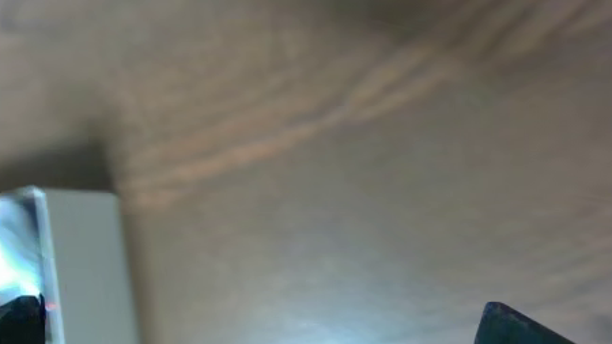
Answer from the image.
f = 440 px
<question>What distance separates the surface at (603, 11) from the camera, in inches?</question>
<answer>12.5 in from the camera.</answer>
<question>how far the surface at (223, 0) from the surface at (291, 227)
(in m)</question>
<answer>Close to 0.203 m.</answer>
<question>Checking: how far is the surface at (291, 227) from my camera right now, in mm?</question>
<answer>Maybe 348 mm.</answer>
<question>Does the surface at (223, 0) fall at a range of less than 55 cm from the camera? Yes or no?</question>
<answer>Yes</answer>
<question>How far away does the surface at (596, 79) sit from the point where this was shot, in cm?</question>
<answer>I'd say 31.5 cm.</answer>
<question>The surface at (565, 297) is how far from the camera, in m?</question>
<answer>The surface at (565, 297) sits about 0.307 m away.</answer>
